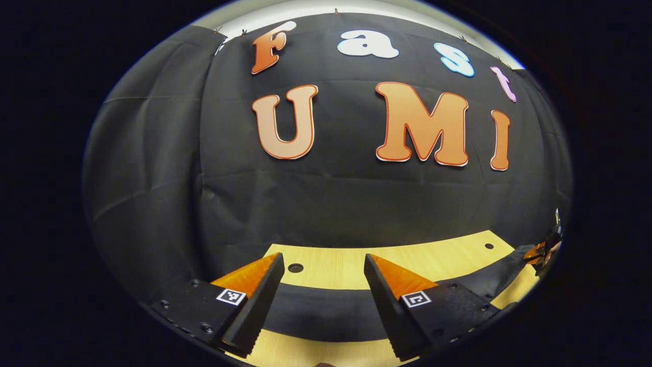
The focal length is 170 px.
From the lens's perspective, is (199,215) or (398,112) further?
(199,215)

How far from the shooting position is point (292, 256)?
0.582 meters

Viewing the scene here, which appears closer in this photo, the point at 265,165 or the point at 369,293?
the point at 369,293

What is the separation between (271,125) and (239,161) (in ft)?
0.721

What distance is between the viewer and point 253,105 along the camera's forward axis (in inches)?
22.55

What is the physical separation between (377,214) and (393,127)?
1.144 ft

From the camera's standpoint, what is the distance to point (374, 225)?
595 mm

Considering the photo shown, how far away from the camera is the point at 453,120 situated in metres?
0.359

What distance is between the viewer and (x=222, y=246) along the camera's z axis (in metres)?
0.660

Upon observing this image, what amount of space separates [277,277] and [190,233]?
687 millimetres

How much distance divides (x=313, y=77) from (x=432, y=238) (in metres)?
0.861

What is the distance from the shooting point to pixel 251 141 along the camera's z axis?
0.615 m

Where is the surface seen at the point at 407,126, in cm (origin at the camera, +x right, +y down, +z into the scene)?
(24.9, -20.2, 43.5)

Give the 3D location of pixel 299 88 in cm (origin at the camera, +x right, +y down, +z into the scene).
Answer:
(-9.8, -39.9, 50.6)

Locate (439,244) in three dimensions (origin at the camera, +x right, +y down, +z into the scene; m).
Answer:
(0.508, 0.308, 0.563)

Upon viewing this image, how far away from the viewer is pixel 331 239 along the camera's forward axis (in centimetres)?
66.2

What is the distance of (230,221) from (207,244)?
19.6cm

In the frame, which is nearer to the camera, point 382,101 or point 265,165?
point 382,101

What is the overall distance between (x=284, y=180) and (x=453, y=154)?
624 mm

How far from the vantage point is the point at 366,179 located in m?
0.554

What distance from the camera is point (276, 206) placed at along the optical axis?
68.0 cm
